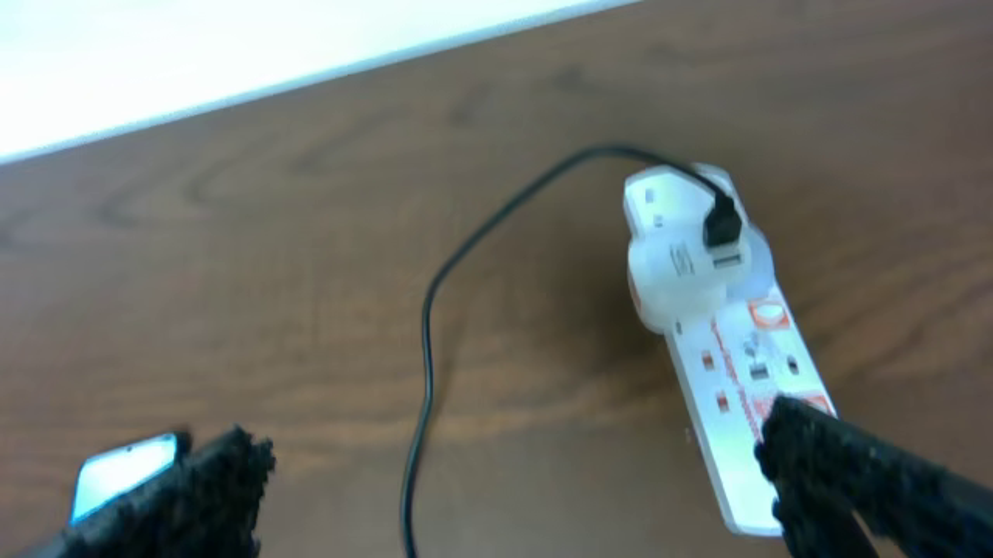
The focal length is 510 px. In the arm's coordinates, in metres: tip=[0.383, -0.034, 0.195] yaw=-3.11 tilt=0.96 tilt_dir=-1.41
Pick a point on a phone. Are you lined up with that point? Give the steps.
Phone: at (126, 465)
Spot straight below the gripper: (561, 526)
Gap right in the image ≈ -0.278 m
Gap up in the image ≈ 0.037 m
Image right, in the arm's axes = (cos(yaw), sin(yaw)) = (cos(-3.11), sin(-3.11)) = (-1.000, -0.032)
Image up, in the arm's axes = (-sin(yaw), cos(yaw)) = (0.032, -1.000)
Move = gap right × image right + gap up × image up = -0.278 × (-1.000, -0.032) + 0.037 × (0.032, -1.000) = (0.279, -0.028) m
New position = tip + move = (0.383, -0.034) + (0.279, -0.028) = (0.662, -0.062) m
Distance to move = √(0.279² + (-0.028)²) = 0.280 m
Lined up (within 0.02 m)? 0.280 ≥ 0.02, so no
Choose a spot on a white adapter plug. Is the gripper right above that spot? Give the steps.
White adapter plug: at (705, 292)
Spot straight below the gripper: (561, 526)
Gap right in the image ≈ 0.081 m
Gap up in the image ≈ 0.101 m
Image right, in the arm's axes = (cos(yaw), sin(yaw)) = (cos(-3.11), sin(-3.11)) = (-1.000, -0.032)
Image up, in the arm's axes = (-sin(yaw), cos(yaw)) = (0.032, -1.000)
Move = gap right × image right + gap up × image up = 0.081 × (-1.000, -0.032) + 0.101 × (0.032, -1.000) = (-0.078, -0.104) m
New position = tip + move = (0.383, -0.034) + (-0.078, -0.104) = (0.305, -0.138) m
Distance to move = √((-0.078)² + (-0.104)²) = 0.130 m
Lined up (within 0.02 m)? 0.130 ≥ 0.02, so no
